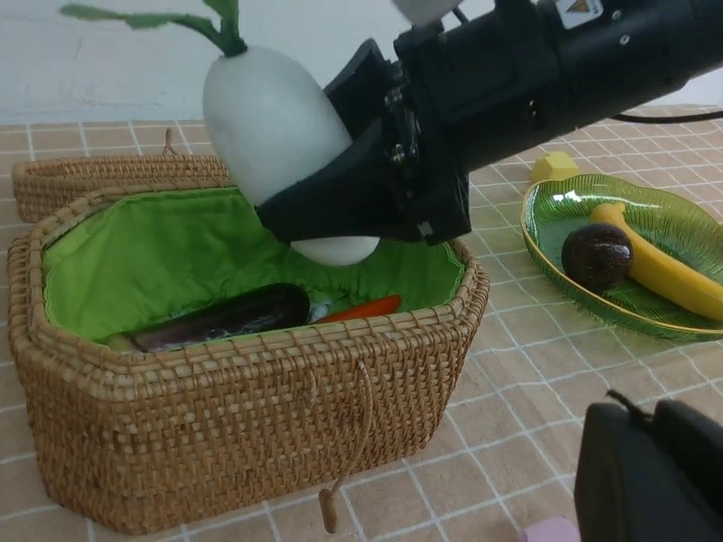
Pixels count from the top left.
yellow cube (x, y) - (x=555, y=166)
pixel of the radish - (x=266, y=128)
